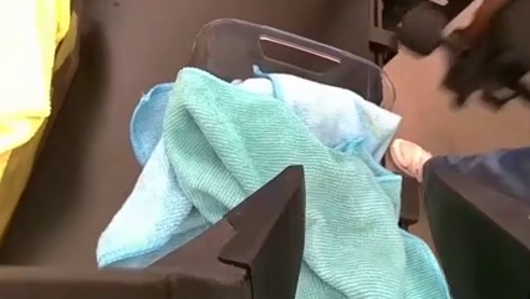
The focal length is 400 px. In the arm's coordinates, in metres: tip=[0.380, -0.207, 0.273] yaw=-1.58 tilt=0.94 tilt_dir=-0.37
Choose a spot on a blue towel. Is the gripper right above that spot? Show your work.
Blue towel: at (220, 132)
Spot straight below the gripper: (192, 290)
Error right in the image ~ -0.021 m (as if seen from straight overhead; perspective puts the point's pixel right of the landing spot)
Error up in the image ~ 0.069 m
Image right, in the arm's axes = (cos(yaw), sin(yaw)) = (cos(-1.58), sin(-1.58)) = (-0.009, -1.000)
Image up, in the arm's axes = (-sin(yaw), cos(yaw)) = (1.000, -0.009)
Move = error right * image right + error up * image up = -0.021 * (-0.009, -1.000) + 0.069 * (1.000, -0.009) = (0.069, 0.020) m
New position = tip + move = (0.380, -0.207) + (0.069, 0.020) = (0.449, -0.187) m
Distance to move = sqrt(0.069**2 + 0.020**2) = 0.072 m
Lined up (within 0.02 m)? 0.072 >= 0.02, so no
